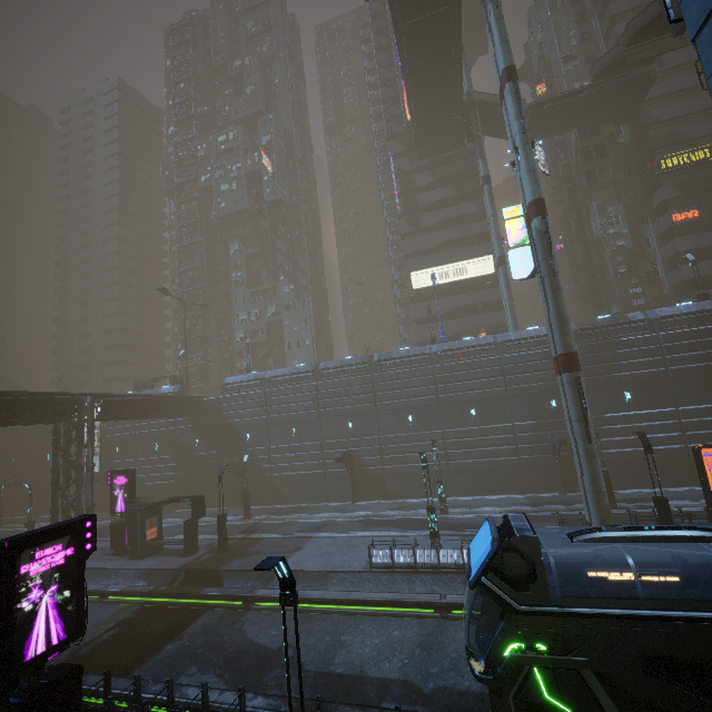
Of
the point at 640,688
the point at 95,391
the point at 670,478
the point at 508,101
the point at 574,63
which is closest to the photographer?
the point at 640,688

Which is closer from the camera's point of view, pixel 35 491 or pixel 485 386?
pixel 485 386

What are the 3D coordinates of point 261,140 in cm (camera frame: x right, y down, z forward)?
(-1504, -3445, 5697)

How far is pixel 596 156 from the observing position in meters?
42.2

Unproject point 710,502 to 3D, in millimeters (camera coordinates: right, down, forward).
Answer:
(16671, 6883, 16750)

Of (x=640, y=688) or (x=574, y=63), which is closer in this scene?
(x=640, y=688)

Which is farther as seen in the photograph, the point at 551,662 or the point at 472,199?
the point at 472,199

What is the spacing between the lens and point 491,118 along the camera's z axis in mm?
41750

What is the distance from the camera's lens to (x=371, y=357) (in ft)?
120

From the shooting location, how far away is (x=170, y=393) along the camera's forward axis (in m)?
42.6

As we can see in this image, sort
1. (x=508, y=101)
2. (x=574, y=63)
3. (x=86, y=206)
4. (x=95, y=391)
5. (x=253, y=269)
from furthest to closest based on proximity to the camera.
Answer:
(x=86, y=206), (x=95, y=391), (x=253, y=269), (x=574, y=63), (x=508, y=101)

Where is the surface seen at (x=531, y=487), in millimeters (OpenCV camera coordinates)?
(14850, 11173, 30172)

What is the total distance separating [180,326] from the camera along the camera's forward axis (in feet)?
188

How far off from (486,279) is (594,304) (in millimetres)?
12341

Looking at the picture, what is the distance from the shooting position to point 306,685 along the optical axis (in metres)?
12.7

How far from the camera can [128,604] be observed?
20.5 m

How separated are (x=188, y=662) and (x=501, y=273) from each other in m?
36.5

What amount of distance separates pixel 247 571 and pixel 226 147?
6231 cm

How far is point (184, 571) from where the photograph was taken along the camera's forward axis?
72.3 ft

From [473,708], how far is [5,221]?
110965mm

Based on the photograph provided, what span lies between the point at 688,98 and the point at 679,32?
22645mm

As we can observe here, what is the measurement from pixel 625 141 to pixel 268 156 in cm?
4849

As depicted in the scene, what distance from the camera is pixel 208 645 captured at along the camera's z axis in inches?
619
